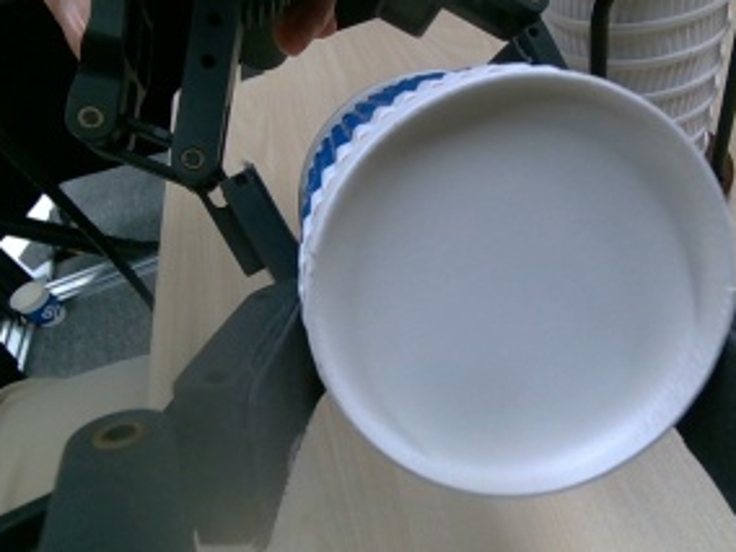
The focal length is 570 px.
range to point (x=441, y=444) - 7.8 cm
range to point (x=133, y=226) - 159.5 cm
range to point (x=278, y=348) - 7.8 cm
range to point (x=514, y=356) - 7.6 cm
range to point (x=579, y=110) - 6.8 cm
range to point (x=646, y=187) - 7.1 cm
